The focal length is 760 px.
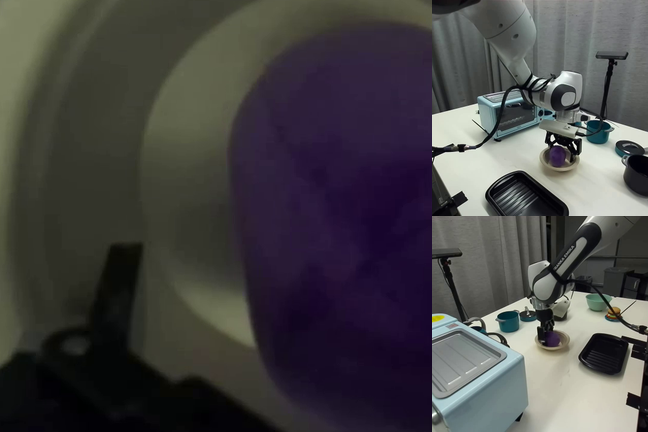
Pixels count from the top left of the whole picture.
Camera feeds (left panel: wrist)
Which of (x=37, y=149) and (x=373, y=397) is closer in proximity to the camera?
(x=373, y=397)

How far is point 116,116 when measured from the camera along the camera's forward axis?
0.162 metres

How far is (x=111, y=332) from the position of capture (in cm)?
12.4

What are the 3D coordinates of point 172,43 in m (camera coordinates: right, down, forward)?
(-0.009, -0.037, 0.159)

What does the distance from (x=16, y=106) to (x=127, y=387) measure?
6.7cm

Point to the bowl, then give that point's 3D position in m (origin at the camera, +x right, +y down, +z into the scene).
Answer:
(28, 21), at (-0.036, -0.038, 0.143)

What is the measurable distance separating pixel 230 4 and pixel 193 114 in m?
0.025

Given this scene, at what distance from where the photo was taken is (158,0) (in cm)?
15.3

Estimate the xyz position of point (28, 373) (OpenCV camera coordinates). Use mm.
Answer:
(-29, 24, 115)

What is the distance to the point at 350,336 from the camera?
118 mm

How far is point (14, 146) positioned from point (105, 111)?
0.072 feet

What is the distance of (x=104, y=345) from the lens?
4.57 inches

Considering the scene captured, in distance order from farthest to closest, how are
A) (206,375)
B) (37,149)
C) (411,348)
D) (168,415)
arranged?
(206,375) > (37,149) > (411,348) > (168,415)

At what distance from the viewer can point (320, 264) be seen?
12.1 centimetres

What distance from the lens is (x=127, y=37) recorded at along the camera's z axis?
0.155 metres

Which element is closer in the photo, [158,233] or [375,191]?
[375,191]

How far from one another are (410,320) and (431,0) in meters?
0.077

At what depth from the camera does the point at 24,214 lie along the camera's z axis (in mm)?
154
